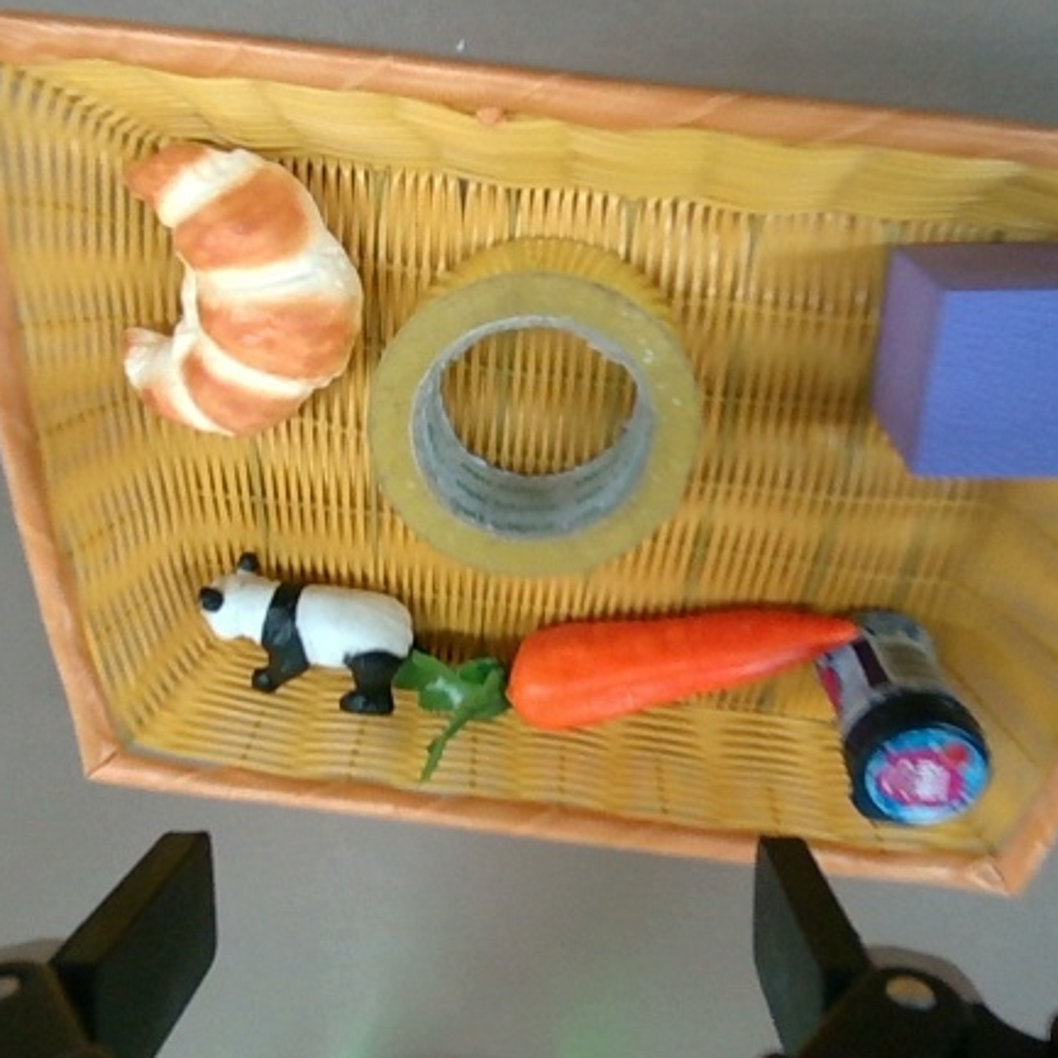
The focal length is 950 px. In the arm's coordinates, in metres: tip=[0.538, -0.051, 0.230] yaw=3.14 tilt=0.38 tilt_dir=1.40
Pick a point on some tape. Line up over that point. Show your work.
Tape: at (511, 524)
Spot straight below the gripper: (552, 429)
Offset right in the image ≈ -0.013 m
Offset up in the image ≈ -0.021 m
Image right, in the arm's axes = (cos(yaw), sin(yaw)) = (cos(3.14), sin(3.14)) = (-1.000, 0.002)
Image up, in the arm's axes = (-sin(yaw), cos(yaw)) = (-0.002, -1.000)
Move = offset right · image right + offset up · image up = -0.013 · (-1.000, 0.002) + (-0.021) · (-0.002, -1.000) = (0.013, 0.021) m
New position = tip + move = (0.538, -0.051) + (0.013, 0.021) = (0.551, -0.030) m
Distance to move = √(0.013² + 0.021²) = 0.025 m
Lined up already (within 0.02 m)? 0.025 ≥ 0.02, so no
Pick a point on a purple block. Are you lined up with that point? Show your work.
Purple block: at (1010, 348)
Spot straight below the gripper: (552, 429)
Offset right in the image ≈ 0.140 m
Offset up in the image ≈ 0.051 m
Image right, in the arm's axes = (cos(yaw), sin(yaw)) = (cos(3.14), sin(3.14)) = (-1.000, 0.002)
Image up, in the arm's axes = (-sin(yaw), cos(yaw)) = (-0.002, -1.000)
Move = offset right · image right + offset up · image up = 0.140 · (-1.000, 0.002) + 0.051 · (-0.002, -1.000) = (-0.140, -0.051) m
New position = tip + move = (0.538, -0.051) + (-0.140, -0.051) = (0.398, -0.102) m
Distance to move = √((-0.140)² + (-0.051)²) = 0.149 m
Lined up (within 0.02 m)? 0.149 ≥ 0.02, so no
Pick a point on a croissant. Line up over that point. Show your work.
Croissant: at (267, 331)
Spot straight below the gripper: (552, 429)
Offset right in the image ≈ -0.088 m
Offset up in the image ≈ 0.054 m
Image right, in the arm's axes = (cos(yaw), sin(yaw)) = (cos(3.14), sin(3.14)) = (-1.000, 0.002)
Image up, in the arm's axes = (-sin(yaw), cos(yaw)) = (-0.002, -1.000)
Move = offset right · image right + offset up · image up = -0.088 · (-1.000, 0.002) + 0.054 · (-0.002, -1.000) = (0.088, -0.054) m
New position = tip + move = (0.538, -0.051) + (0.088, -0.054) = (0.626, -0.105) m
Distance to move = √(0.088² + (-0.054)²) = 0.103 m
Lined up already (within 0.02 m)? 0.103 ≥ 0.02, so no
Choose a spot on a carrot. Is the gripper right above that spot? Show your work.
Carrot: at (580, 673)
Spot straight below the gripper: (552, 429)
Offset right in the image ≈ 0.011 m
Offset up in the image ≈ -0.095 m
Image right, in the arm's axes = (cos(yaw), sin(yaw)) = (cos(3.14), sin(3.14)) = (-1.000, 0.002)
Image up, in the arm's axes = (-sin(yaw), cos(yaw)) = (-0.002, -1.000)
Move = offset right · image right + offset up · image up = 0.011 · (-1.000, 0.002) + (-0.095) · (-0.002, -1.000) = (-0.011, 0.095) m
New position = tip + move = (0.538, -0.051) + (-0.011, 0.095) = (0.527, 0.044) m
Distance to move = √((-0.011)² + 0.095²) = 0.096 m
Lined up (within 0.02 m)? 0.096 ≥ 0.02, so no
